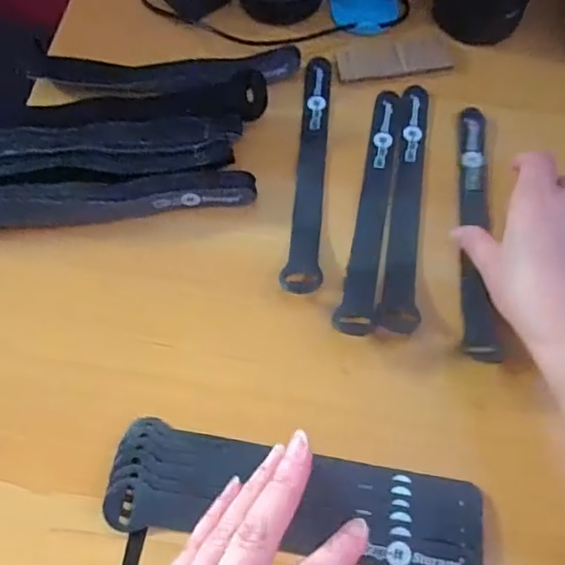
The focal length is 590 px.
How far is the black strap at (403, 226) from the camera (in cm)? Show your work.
Edge pixels: (407, 87), (399, 334)
Real span ≈ 16.7 cm
Span in the image = √((407 − 399)² + (334 − 87)²) = 247 px
Distance from the camera = focal length × real span / span in the image = 590 × 16.7 / 247 = 39.9 cm
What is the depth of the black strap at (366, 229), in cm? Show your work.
Edge pixels: (383, 91), (350, 335)
Real span ≈ 16.3 cm
Span in the image = √((383 − 350)² + (335 − 91)²) = 246 px
Distance from the camera = focal length × real span / span in the image = 590 × 16.3 / 246 = 39.1 cm
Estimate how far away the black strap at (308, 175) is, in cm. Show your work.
Edge pixels: (311, 59), (300, 294)
Real span ≈ 16.3 cm
Span in the image = √((311 − 300)² + (294 − 59)²) = 235 px
Distance from the camera = focal length × real span / span in the image = 590 × 16.3 / 235 = 40.9 cm
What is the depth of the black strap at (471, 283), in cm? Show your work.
Edge pixels: (466, 107), (484, 362)
Real span ≈ 17.2 cm
Span in the image = √((484 − 466)² + (362 − 107)²) = 256 px
Distance from the camera = focal length × real span / span in the image = 590 × 17.2 / 256 = 39.6 cm
